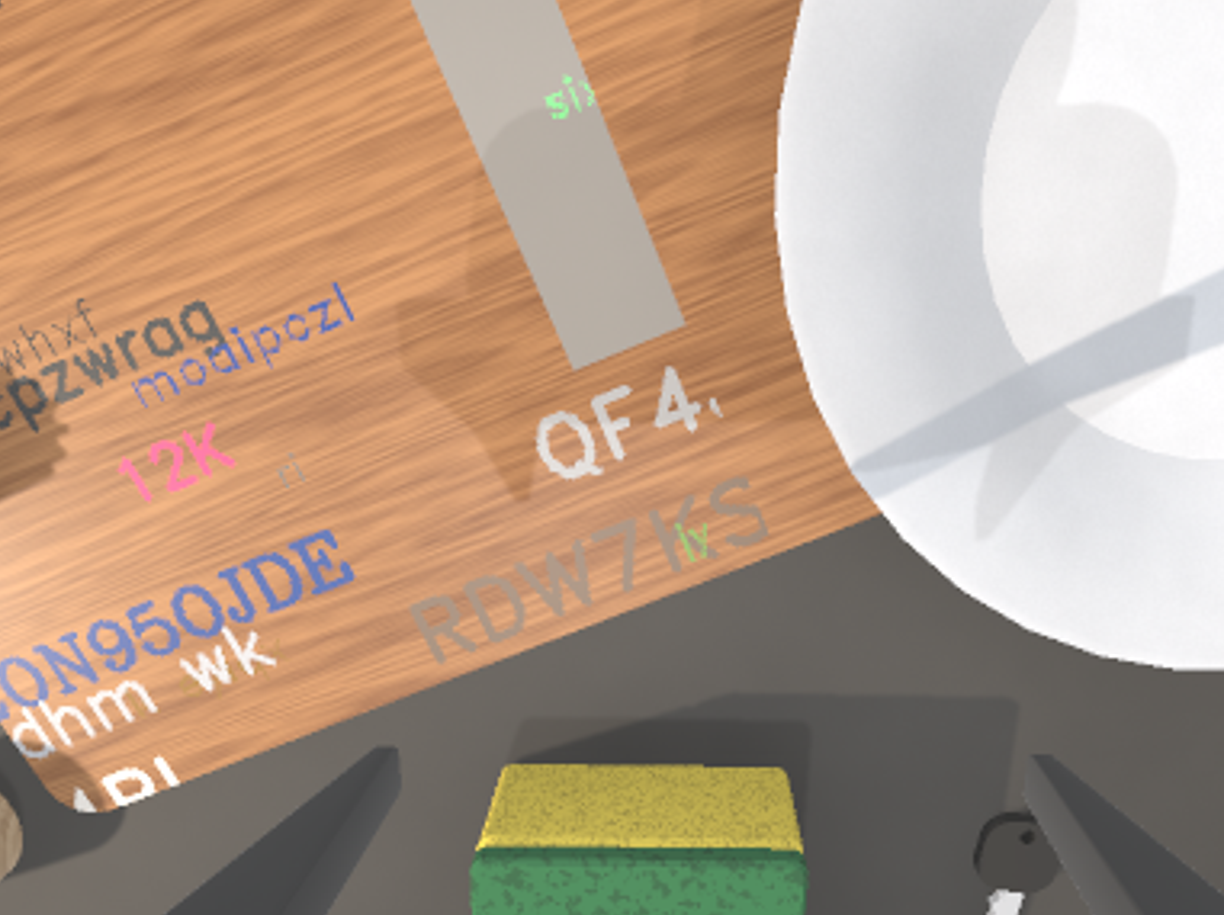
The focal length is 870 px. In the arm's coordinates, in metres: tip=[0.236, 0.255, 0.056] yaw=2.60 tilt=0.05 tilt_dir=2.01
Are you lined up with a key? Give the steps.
Key: at (1010, 874)
Going straight down, the gripper lands at: (697, 584)
Error right in the image ≈ 0.080 m
Error up in the image ≈ -0.078 m
Image right, in the arm's axes = (cos(yaw), sin(yaw)) = (cos(2.60), sin(2.60)) = (-0.857, 0.516)
Image up, in the arm's axes = (-sin(yaw), cos(yaw)) = (-0.516, -0.857)
Move = error right × image right + error up × image up = 0.080 × (-0.857, 0.516) + (-0.078) × (-0.516, -0.857) = (-0.028, 0.108) m
New position = tip + move = (0.236, 0.255) + (-0.028, 0.108) = (0.208, 0.363) m
Distance to move = √((-0.028)² + 0.108²) = 0.112 m
Lined up (within 0.02 m)? 0.112 ≥ 0.02, so no
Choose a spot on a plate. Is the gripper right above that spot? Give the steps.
Plate: at (1219, 130)
Going straight down, the gripper lands at: (697, 584)
Error right in the image ≈ 0.101 m
Error up in the image ≈ 0.097 m
Image right, in the arm's axes = (cos(yaw), sin(yaw)) = (cos(2.60), sin(2.60)) = (-0.857, 0.516)
Image up, in the arm's axes = (-sin(yaw), cos(yaw)) = (-0.516, -0.857)
Move = error right × image right + error up × image up = 0.101 × (-0.857, 0.516) + 0.097 × (-0.516, -0.857) = (-0.137, -0.031) m
New position = tip + move = (0.236, 0.255) + (-0.137, -0.031) = (0.099, 0.224) m
Distance to move = √((-0.137)² + (-0.031)²) = 0.140 m
Lined up (within 0.02 m)? 0.140 ≥ 0.02, so no
